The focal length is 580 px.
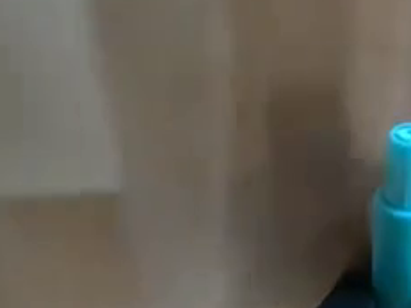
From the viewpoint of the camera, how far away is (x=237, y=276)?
99 millimetres

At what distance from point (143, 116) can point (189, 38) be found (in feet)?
0.043

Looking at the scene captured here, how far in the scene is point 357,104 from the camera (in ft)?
0.272

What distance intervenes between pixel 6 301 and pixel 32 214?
0.060 ft

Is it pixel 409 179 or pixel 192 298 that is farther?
pixel 192 298

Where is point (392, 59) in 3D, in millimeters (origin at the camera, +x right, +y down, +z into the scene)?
(26, -13, 79)

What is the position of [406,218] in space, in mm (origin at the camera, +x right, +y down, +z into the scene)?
(30, 9, 82)

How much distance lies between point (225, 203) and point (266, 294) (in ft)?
0.068

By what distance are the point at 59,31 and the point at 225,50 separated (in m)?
0.020

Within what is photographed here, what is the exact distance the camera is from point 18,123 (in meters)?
0.085

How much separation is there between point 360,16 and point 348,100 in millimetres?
12

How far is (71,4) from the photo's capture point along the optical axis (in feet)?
0.253

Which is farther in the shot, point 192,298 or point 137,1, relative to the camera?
point 192,298

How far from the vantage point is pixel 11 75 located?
8.2 centimetres

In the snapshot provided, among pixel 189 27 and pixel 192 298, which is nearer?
pixel 189 27

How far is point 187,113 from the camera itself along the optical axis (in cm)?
8.4

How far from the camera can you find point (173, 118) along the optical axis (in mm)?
85

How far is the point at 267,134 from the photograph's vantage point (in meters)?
0.085

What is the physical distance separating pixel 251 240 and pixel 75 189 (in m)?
0.028

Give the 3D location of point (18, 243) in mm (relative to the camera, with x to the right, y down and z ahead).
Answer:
(-27, 14, 95)

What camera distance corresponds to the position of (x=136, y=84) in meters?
0.082
